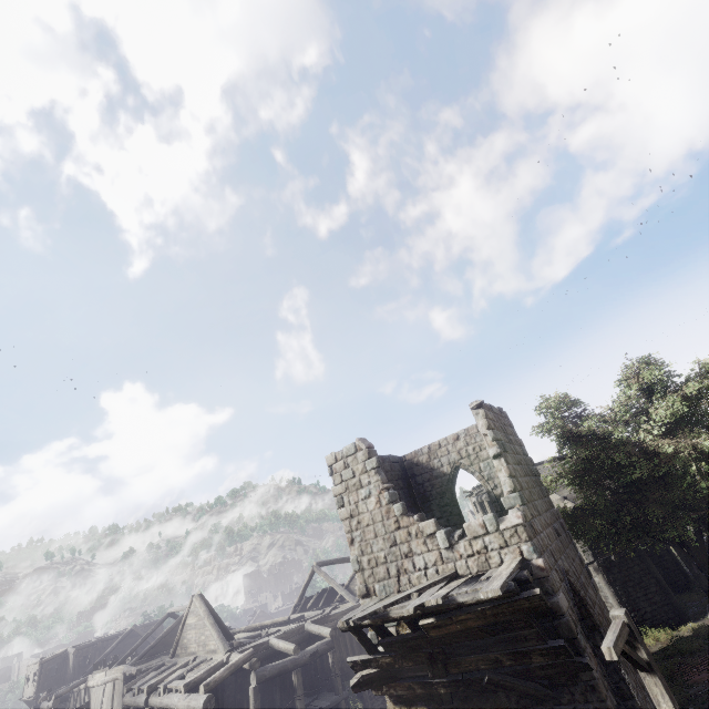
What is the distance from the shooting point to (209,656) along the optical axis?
19.4 meters

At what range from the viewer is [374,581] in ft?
38.4

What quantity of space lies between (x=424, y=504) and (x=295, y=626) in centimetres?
1199

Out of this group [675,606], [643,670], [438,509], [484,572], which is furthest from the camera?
[675,606]

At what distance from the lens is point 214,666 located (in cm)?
1767

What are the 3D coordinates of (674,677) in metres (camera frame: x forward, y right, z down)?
(14.13, 12.74, 12.87)

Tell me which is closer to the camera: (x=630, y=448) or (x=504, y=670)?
(x=504, y=670)

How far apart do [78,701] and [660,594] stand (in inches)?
1829

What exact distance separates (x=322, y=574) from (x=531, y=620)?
23124 millimetres

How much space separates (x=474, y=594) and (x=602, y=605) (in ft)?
25.2

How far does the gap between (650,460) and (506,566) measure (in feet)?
24.0

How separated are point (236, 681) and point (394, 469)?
13.3 m

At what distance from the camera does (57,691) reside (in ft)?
103

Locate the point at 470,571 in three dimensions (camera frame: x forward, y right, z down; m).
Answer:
(10.13, 3.31, 6.19)

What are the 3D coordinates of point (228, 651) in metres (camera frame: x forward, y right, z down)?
(18.45, -6.55, 15.48)

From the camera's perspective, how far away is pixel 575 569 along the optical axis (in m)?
11.7

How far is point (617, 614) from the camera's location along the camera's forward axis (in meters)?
7.04

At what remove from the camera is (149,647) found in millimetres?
28266

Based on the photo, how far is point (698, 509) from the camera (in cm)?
1313

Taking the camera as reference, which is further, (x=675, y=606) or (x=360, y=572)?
(x=675, y=606)

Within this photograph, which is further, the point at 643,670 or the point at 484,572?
the point at 484,572

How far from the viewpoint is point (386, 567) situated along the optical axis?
11.6 metres

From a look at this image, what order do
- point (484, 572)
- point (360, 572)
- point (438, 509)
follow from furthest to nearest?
point (438, 509) → point (360, 572) → point (484, 572)
